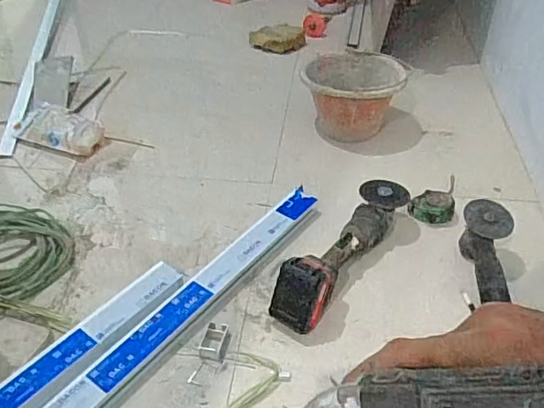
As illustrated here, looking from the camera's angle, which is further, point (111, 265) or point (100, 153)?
point (100, 153)

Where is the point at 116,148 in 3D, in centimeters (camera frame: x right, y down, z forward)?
(-39.2, -13.9, 133.6)

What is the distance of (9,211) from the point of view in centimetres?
112.7

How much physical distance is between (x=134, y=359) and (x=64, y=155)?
2.172ft

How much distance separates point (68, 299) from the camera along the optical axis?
96.9 cm

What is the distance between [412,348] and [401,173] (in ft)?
3.73

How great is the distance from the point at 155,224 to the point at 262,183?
273mm

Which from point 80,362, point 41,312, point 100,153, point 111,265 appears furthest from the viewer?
point 100,153

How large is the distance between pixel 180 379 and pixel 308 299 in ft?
0.81

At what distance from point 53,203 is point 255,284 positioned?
1.667 feet

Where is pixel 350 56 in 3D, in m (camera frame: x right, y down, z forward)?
(0.204, -0.385, 1.387)

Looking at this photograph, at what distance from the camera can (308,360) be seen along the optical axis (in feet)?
2.88

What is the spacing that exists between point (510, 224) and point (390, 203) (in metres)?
0.22

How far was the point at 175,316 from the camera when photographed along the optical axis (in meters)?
0.91

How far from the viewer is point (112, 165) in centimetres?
130.1

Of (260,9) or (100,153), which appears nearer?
(100,153)

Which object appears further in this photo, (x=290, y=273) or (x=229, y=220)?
(x=229, y=220)

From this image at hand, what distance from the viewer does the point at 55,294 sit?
0.97 metres

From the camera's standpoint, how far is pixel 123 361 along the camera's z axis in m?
0.84

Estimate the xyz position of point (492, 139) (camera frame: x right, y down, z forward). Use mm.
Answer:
(580, -168, 1392)

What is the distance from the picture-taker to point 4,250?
1049 mm

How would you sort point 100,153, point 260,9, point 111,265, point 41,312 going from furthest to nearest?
point 260,9, point 100,153, point 111,265, point 41,312

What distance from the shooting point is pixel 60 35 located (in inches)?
93.91
